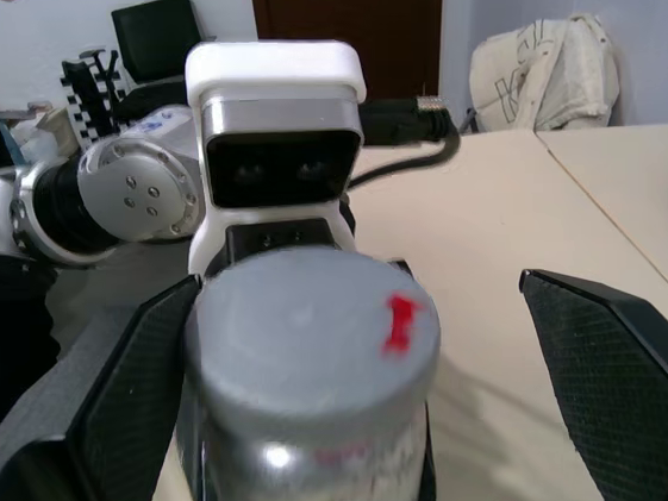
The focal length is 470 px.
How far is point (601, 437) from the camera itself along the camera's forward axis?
7.5cm

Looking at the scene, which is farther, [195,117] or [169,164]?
[169,164]

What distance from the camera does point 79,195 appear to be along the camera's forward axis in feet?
0.783

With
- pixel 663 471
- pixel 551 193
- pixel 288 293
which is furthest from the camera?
pixel 551 193

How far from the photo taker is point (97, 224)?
246 millimetres

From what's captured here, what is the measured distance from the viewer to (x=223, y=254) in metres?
0.162

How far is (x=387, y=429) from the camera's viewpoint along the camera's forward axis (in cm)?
7.5

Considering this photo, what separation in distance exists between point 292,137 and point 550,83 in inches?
49.90

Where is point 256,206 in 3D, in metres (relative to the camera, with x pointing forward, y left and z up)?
(0.151, 0.025, 0.014)

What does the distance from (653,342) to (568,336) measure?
18mm

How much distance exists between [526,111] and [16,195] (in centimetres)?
122.4

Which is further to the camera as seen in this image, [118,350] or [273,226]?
[273,226]

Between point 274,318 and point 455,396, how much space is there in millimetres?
259

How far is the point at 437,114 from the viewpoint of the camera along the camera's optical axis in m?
0.156

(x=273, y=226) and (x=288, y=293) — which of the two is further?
(x=273, y=226)

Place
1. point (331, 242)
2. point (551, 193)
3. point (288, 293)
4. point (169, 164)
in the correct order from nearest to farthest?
point (288, 293) < point (331, 242) < point (169, 164) < point (551, 193)

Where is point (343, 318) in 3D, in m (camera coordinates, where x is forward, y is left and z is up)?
(0.082, -0.002, -0.012)

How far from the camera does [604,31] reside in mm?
1132

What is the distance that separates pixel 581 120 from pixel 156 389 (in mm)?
1228

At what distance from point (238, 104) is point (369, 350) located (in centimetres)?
7.1

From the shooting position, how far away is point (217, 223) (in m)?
0.158

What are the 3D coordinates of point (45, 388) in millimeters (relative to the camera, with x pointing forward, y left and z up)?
(61, 38, -18)

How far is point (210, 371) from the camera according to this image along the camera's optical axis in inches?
3.05
